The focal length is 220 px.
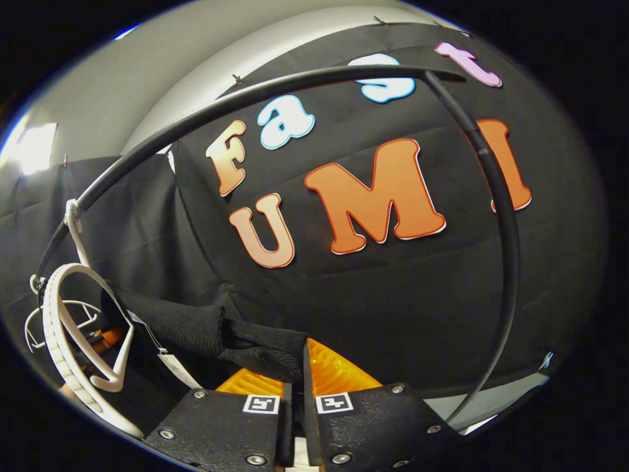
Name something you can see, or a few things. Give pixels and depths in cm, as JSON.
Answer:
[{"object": "black rail", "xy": [265, 92], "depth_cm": 12.5}]

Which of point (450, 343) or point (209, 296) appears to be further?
point (209, 296)

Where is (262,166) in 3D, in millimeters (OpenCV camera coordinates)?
(-207, -322, 790)

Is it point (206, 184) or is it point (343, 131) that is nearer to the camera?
point (343, 131)

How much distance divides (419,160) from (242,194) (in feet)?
2.367

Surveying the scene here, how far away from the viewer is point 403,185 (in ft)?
1.870

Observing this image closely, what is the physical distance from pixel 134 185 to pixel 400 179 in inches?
57.83

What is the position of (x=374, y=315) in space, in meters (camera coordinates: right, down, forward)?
(0.232, 0.334, 0.708)

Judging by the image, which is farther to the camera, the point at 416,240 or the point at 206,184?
the point at 206,184

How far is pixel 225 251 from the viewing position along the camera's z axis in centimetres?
98.4

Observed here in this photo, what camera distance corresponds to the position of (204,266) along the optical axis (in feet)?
3.213

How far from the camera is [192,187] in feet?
3.431

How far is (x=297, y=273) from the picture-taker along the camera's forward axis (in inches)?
32.20

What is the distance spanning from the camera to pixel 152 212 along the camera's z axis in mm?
944

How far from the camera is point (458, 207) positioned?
50.5cm

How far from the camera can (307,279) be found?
0.802 m

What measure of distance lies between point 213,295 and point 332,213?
0.769 m

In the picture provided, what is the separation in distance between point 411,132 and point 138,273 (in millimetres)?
1396
